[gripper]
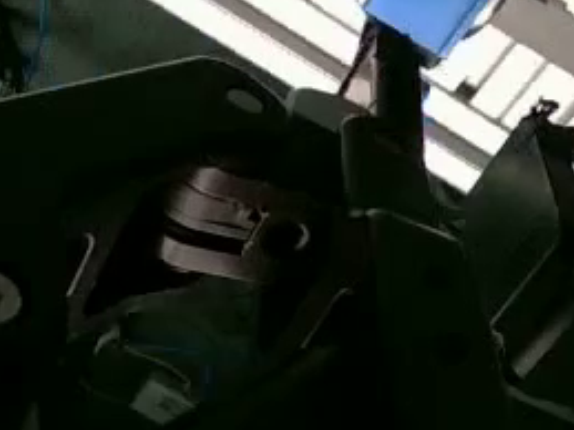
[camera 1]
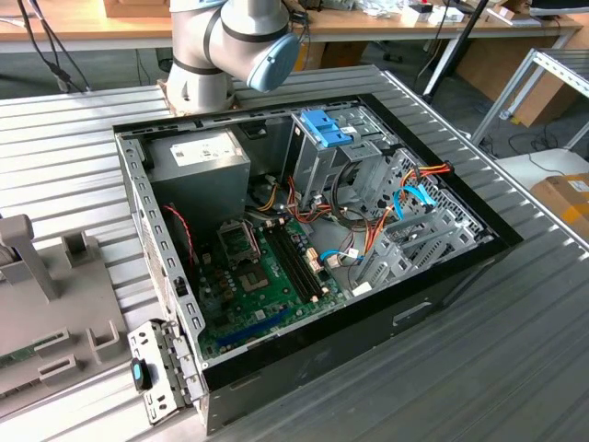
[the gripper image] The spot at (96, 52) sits 50.2 inches from the camera.
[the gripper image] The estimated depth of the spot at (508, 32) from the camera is 13.2 inches.
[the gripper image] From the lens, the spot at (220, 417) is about 3.0 inches away.
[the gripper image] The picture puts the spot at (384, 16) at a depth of 7.1 inches.
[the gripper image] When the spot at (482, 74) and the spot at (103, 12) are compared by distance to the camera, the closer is the spot at (482, 74).
